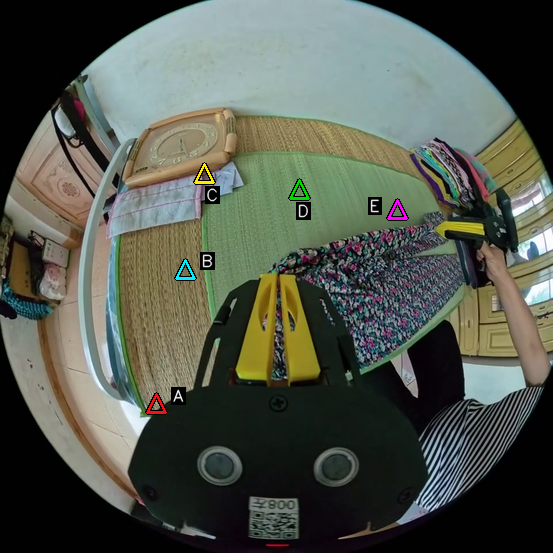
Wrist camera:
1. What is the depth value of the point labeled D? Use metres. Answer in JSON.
{"estimate_m": 0.467}
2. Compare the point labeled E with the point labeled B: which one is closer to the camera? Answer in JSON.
{"estimate": "point labeled B"}
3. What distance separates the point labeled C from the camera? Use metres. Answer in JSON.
{"estimate_m": 0.422}
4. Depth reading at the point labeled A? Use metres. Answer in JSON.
{"estimate_m": 0.294}
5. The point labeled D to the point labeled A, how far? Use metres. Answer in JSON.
{"estimate_m": 0.765}
